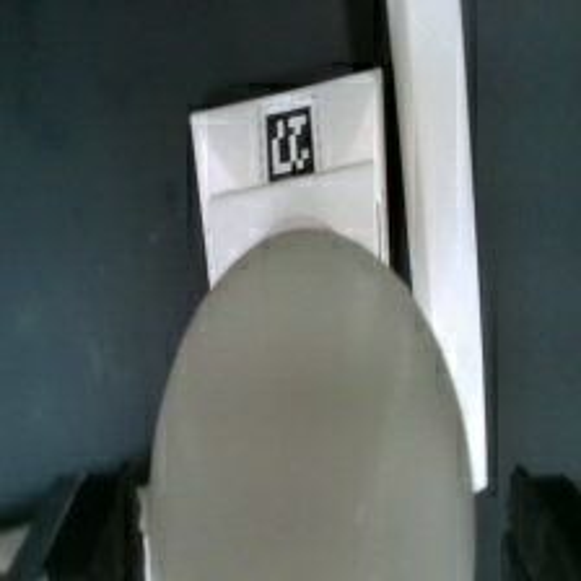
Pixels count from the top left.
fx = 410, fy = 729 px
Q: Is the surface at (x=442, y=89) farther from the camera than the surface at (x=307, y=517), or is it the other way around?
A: The surface at (x=442, y=89) sits farther back.
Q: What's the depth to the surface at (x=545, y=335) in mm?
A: About 209 millimetres.
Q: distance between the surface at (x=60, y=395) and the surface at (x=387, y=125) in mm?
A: That's roughly 180 millimetres.
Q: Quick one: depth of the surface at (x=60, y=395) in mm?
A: Close to 211 millimetres.
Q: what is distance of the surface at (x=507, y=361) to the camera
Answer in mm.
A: That's 211 millimetres.
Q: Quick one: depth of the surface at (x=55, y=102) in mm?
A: The camera is 189 millimetres from the surface at (x=55, y=102).
